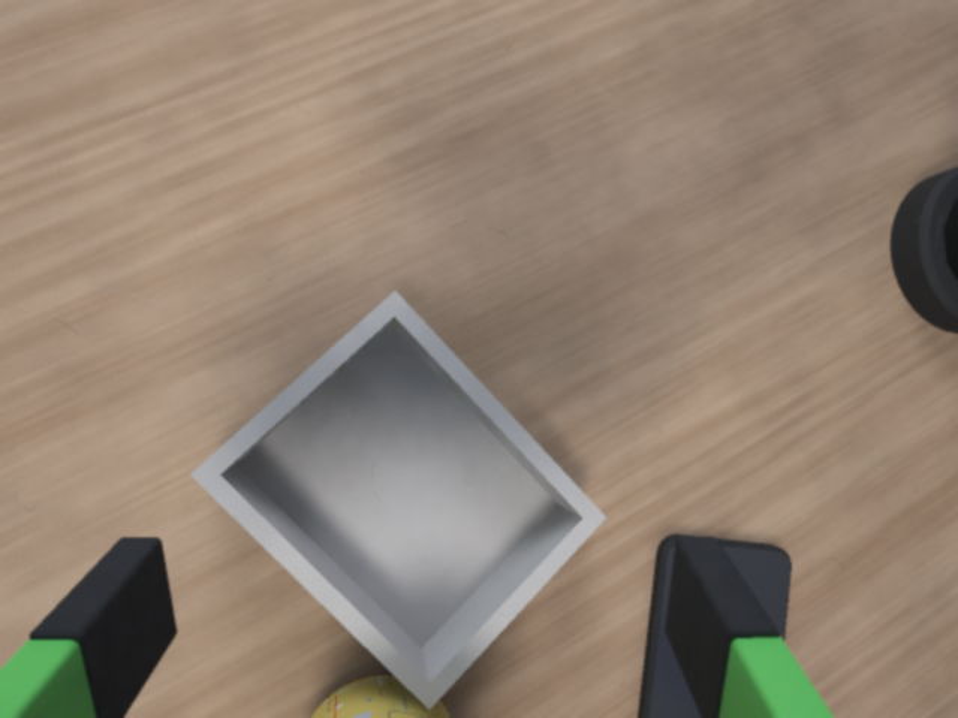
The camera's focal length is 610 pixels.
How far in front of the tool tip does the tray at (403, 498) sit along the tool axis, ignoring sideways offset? Approximately 123 millimeters
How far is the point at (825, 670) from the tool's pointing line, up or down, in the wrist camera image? Down 154 millimeters
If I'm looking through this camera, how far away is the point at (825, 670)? Approximately 303 millimeters
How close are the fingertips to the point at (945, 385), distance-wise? Approximately 330 millimeters
